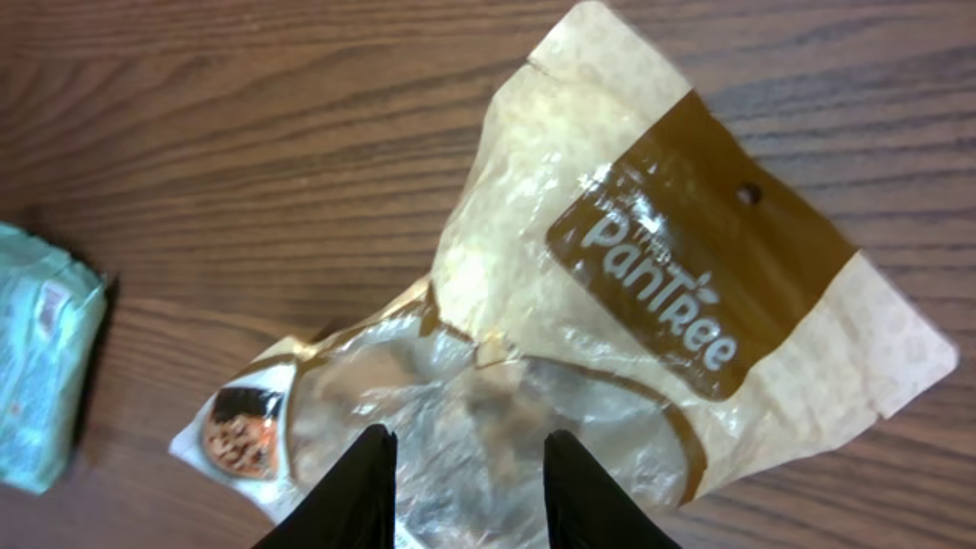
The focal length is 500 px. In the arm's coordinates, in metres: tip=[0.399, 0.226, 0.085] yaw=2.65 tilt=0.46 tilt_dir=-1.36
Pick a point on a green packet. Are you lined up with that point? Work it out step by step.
Green packet: at (52, 290)
Where the gripper would land: (546, 366)
Error right in the picture ≈ -0.251 m
Error up in the picture ≈ 0.012 m
Picture right, in the arm's axes = (cos(yaw), sin(yaw)) = (cos(2.65), sin(2.65)) = (-0.882, 0.472)
Picture up, in the arm's axes = (-sin(yaw), cos(yaw)) = (-0.472, -0.882)
Move = error right × picture right + error up × picture up = -0.251 × (-0.882, 0.472) + 0.012 × (-0.472, -0.882) = (0.216, -0.129) m
New position = tip + move = (0.399, 0.226) + (0.216, -0.129) = (0.615, 0.097) m
Distance to move = √(0.216² + (-0.129)²) = 0.252 m
Lined up (within 0.02 m)? 0.252 ≥ 0.02, so no
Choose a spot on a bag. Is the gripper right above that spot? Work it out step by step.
Bag: at (648, 311)
Where the gripper would land: (546, 366)
Error right in the picture ≈ 0.030 m
Error up in the picture ≈ 0.018 m
Picture right, in the arm's axes = (cos(yaw), sin(yaw)) = (cos(2.65), sin(2.65)) = (-0.882, 0.472)
Picture up, in the arm's axes = (-sin(yaw), cos(yaw)) = (-0.472, -0.882)
Move = error right × picture right + error up × picture up = 0.030 × (-0.882, 0.472) + 0.018 × (-0.472, -0.882) = (-0.035, -0.002) m
New position = tip + move = (0.399, 0.226) + (-0.035, -0.002) = (0.364, 0.224) m
Distance to move = √((-0.035)² + (-0.002)²) = 0.035 m
Lined up (within 0.02 m)? 0.035 ≥ 0.02, so no
